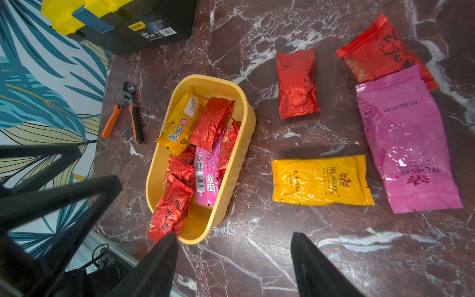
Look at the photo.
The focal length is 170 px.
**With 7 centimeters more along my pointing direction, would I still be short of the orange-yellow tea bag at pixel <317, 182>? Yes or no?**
yes

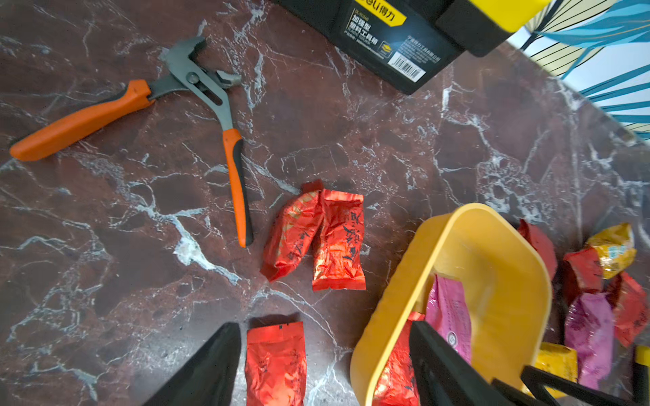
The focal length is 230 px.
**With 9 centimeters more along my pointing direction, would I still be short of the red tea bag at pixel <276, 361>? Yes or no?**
no

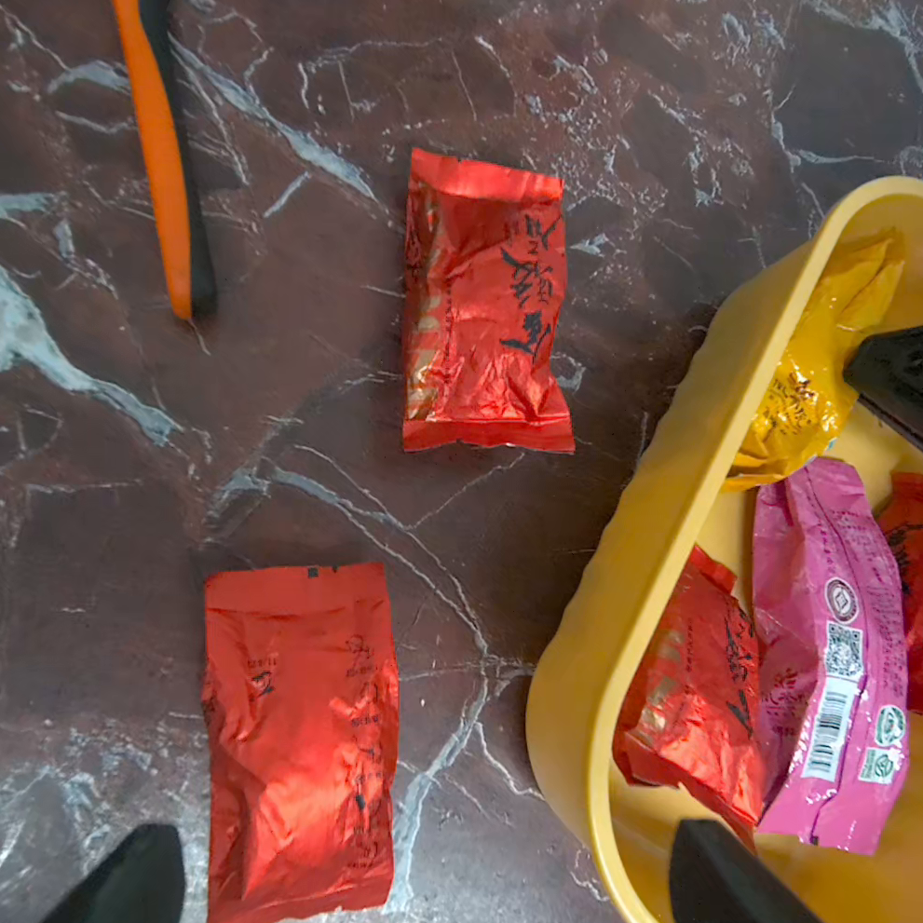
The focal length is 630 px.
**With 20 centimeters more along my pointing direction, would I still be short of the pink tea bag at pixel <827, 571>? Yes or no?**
no

